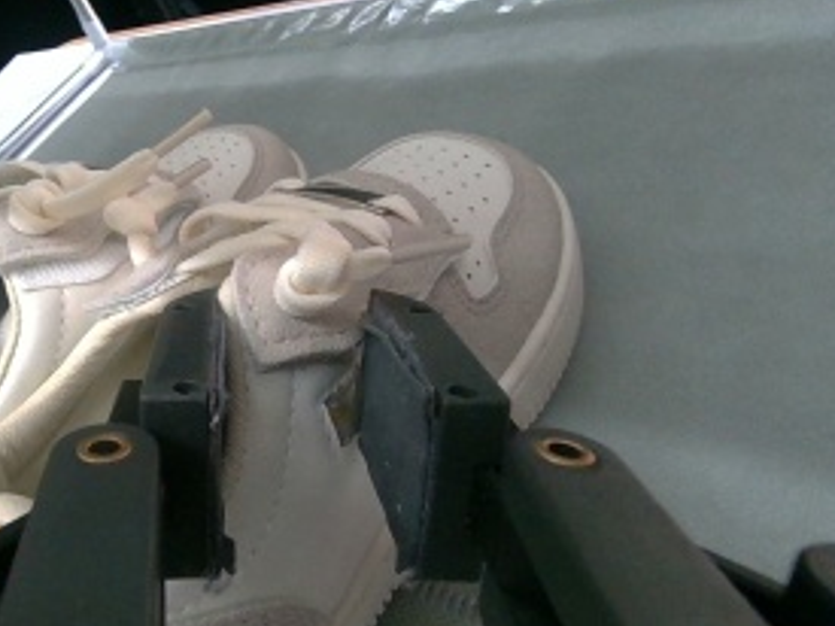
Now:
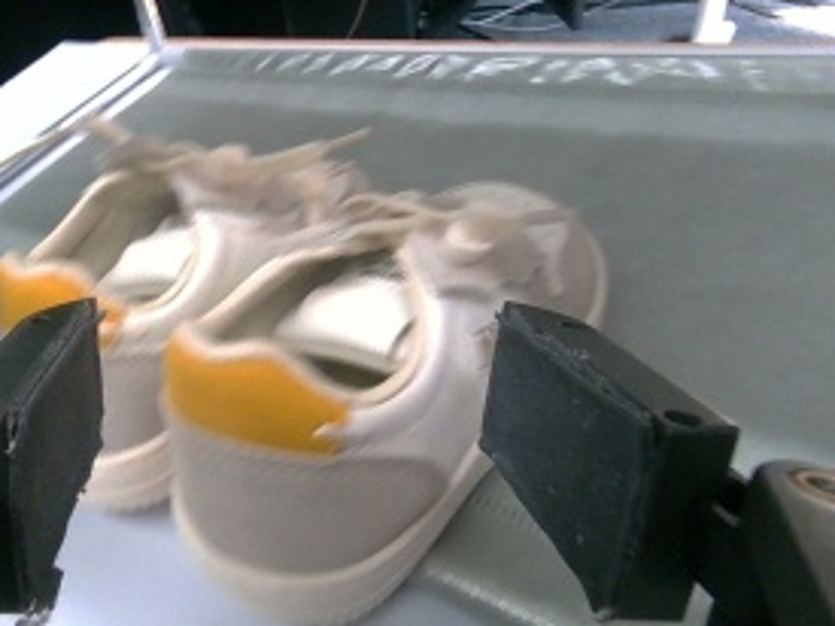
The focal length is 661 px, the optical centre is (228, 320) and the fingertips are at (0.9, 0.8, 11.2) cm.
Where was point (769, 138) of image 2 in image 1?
[799, 32]
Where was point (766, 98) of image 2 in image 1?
out of view
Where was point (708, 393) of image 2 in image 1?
[726, 404]
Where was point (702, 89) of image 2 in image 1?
out of view
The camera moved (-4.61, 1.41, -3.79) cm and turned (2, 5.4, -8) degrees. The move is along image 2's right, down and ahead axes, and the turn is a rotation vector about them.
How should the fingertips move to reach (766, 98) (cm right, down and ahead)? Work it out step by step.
In image 1: out of view, so can't triangulate
Depth by eye ≈ 25.3 cm
Right of the camera ≈ 20.8 cm
Down from the camera ≈ -8.6 cm
From the fingertips = (right, down, depth) − fingertips = (20.8, -8.6, 25.3) − (0.9, 0.8, 11.2) = (19.9, -9.4, 14.1) cm
Would closing now pinch that exact spot? no
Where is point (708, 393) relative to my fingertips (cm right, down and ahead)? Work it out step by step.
In image 1: (726, 404)
Lens distortion: small
Corrected for the turn = (726, 404) rotated by (-2, -5.4, 8) degrees = (621, 482)
Parallax in y = 482 − 393 = 89 px
Pixels from centre = 482 − 320 = 162 px
Depth = (focal length × move down − pixels from centre × move ahead) ÷ parallax = (661 × 1.41 − 162 × (-3.79)) ÷ 89 = (932.01 − (-613.98)) ÷ 89 = 1545.99 ÷ 89 = 17.4 cm
Right of the camera ≈ 12.8 cm
Down from the camera ≈ 1.9 cm
From the fingertips = (right, down, depth) − fingertips = (12.8, 1.9, 17.4) − (0.9, 0.8, 11.2) = (11.9, 1.1, 6.2) cm
Would closing now pinch that exact spot? no
